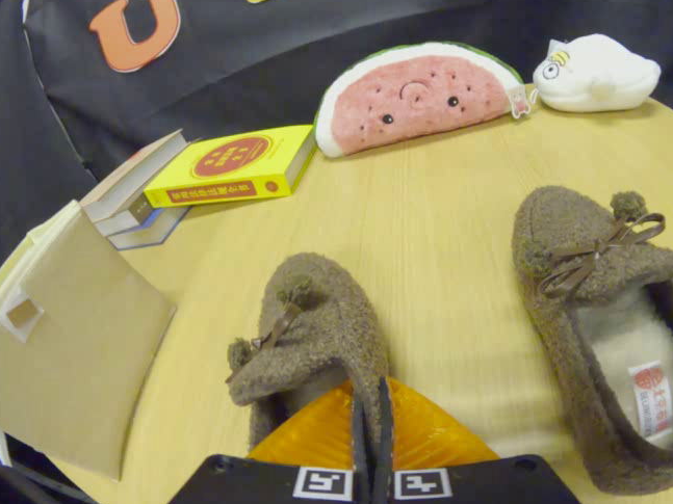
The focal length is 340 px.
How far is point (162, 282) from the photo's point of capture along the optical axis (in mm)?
423

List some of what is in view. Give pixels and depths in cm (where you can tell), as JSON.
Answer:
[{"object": "shoes", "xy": [625, 320]}, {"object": "pale wooden table", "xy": [428, 217], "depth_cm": 32.1}]

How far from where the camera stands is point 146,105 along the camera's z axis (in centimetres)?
74.5

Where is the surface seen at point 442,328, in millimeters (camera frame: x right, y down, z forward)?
(74, 64, 225)

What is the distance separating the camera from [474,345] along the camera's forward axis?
0.204 meters

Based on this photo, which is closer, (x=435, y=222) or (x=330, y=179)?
(x=435, y=222)

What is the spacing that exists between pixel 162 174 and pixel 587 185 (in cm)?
62.6

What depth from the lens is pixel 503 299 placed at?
0.220m

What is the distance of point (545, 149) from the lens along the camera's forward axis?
33.0cm

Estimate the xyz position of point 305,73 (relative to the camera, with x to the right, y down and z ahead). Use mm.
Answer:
(-86, -461, 658)

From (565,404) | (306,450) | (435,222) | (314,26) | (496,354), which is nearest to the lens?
(306,450)

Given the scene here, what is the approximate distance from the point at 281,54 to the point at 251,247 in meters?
0.552

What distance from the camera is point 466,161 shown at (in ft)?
1.211

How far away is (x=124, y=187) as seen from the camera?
51.6cm

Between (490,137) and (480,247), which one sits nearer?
(480,247)

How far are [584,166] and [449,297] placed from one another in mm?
236

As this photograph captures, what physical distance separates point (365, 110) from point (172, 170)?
0.353m

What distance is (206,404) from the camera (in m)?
0.249
